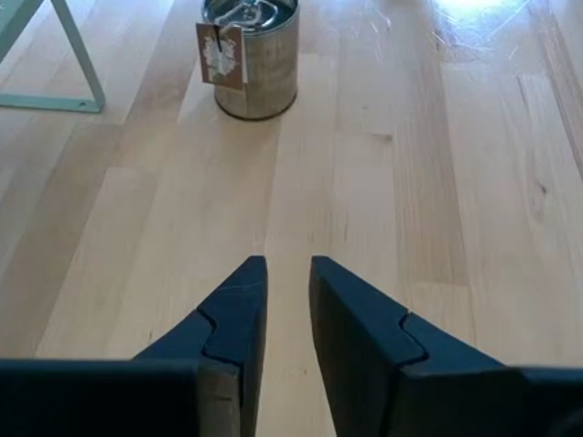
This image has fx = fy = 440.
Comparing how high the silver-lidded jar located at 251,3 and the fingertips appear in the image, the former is higher.
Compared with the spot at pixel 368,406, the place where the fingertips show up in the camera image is higher.
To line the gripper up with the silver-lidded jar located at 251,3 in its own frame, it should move 0.7 centimeters left and 8.2 centimeters up.
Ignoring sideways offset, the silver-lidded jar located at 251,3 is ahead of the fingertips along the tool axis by 26.8 centimeters.
